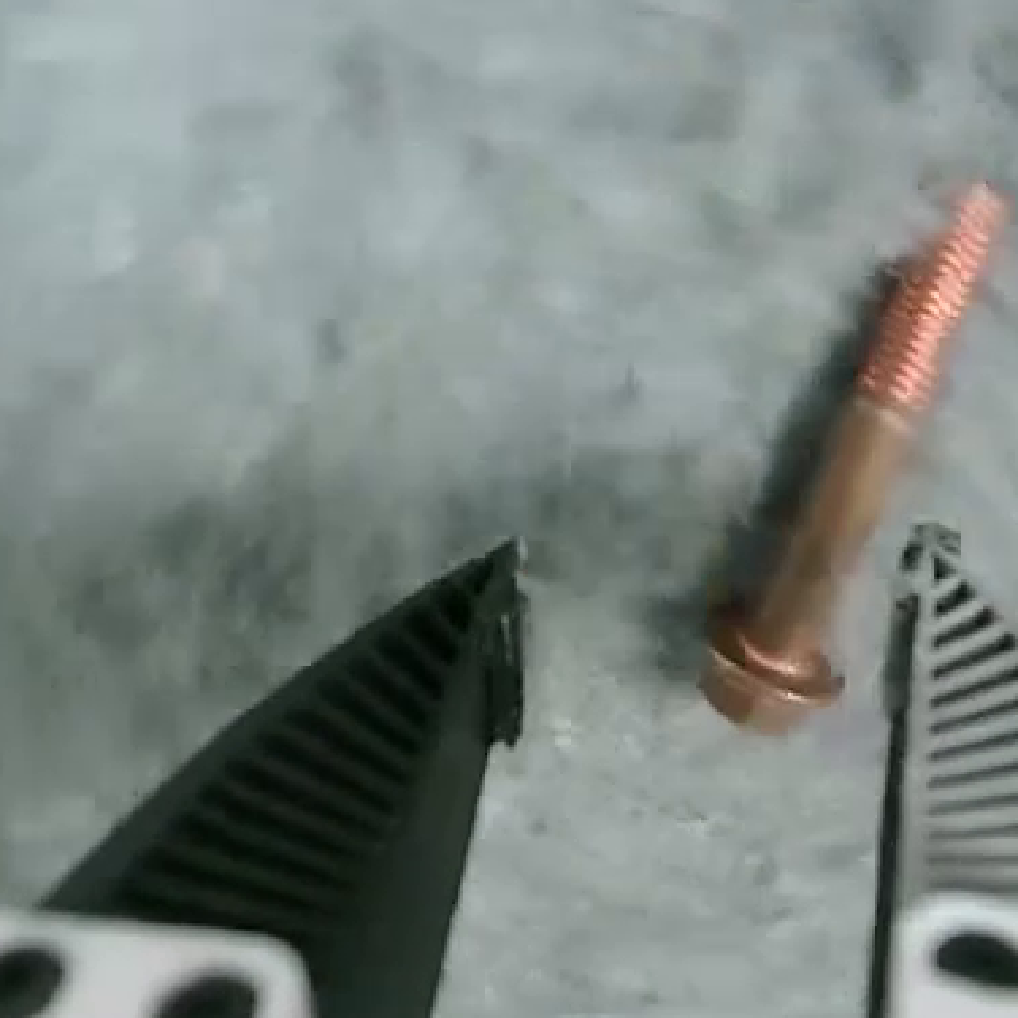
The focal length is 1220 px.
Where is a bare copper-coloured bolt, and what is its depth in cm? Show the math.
Location: (772, 675)
Edges: (752, 730), (916, 256)
Span in pixels = √((916 − 752)² + (730 − 256)²) = 502 px
Physical span ≈ 6.5 cm
Distance = focal length × physical span / span in pixels = 1220 × 6.5 / 502 = 15.8 cm
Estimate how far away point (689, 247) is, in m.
0.147
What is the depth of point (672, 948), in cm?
19.2
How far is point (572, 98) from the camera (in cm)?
14.1
